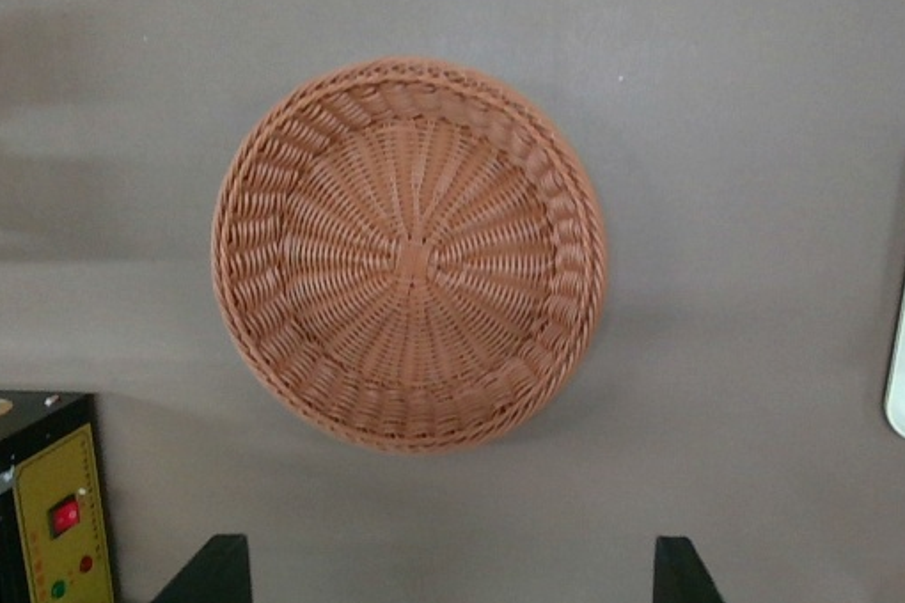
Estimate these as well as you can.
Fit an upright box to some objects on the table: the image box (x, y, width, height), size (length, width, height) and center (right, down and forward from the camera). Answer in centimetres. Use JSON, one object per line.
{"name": "brown wicker basket", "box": [213, 59, 392, 393], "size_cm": [28.4, 28.0, 5.5], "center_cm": [-3.1, -3.0, 54.1]}

